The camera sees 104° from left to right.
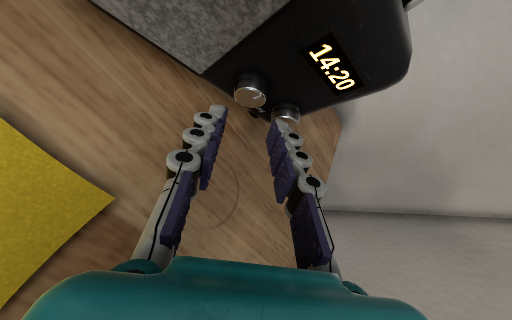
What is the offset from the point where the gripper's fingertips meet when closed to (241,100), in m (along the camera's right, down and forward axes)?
(-0.006, -0.031, 0.016)

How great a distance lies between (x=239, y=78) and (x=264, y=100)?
0.084 ft

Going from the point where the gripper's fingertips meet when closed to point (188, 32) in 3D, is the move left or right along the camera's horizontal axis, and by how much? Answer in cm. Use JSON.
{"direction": "left", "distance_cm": 3.7}

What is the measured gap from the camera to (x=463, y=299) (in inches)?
15.30

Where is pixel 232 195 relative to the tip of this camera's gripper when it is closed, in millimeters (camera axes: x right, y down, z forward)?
(-18, 54, 58)

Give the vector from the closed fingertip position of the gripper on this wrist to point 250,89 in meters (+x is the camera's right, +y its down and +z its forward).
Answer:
(0.002, -0.035, 0.002)

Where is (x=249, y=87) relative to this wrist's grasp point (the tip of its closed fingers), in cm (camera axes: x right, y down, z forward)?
(0.1, -3.7, 0.1)

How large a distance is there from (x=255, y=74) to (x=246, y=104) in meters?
0.026

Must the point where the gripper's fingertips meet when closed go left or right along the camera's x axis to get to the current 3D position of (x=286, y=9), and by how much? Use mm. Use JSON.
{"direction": "right", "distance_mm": 23}

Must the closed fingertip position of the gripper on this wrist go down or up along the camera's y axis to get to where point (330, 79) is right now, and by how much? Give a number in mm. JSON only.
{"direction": "up", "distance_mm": 42}

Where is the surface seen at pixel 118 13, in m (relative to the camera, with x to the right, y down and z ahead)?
(-0.083, -0.089, 0.121)

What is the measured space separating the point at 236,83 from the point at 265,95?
0.081 feet

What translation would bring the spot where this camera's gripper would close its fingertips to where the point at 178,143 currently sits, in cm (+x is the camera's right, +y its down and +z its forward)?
(-6.1, 0.3, 2.4)

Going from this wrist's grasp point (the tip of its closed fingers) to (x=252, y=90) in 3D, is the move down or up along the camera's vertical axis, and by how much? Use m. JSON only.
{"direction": "up", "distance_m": 0.035}

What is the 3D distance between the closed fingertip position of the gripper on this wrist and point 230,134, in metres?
0.071

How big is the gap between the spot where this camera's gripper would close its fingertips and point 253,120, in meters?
0.100

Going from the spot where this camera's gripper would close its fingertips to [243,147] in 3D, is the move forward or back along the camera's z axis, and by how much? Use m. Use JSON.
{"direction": "forward", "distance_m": 0.078}

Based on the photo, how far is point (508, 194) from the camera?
395mm

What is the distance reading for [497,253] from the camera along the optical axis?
40.5 cm

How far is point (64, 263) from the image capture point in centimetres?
11.5
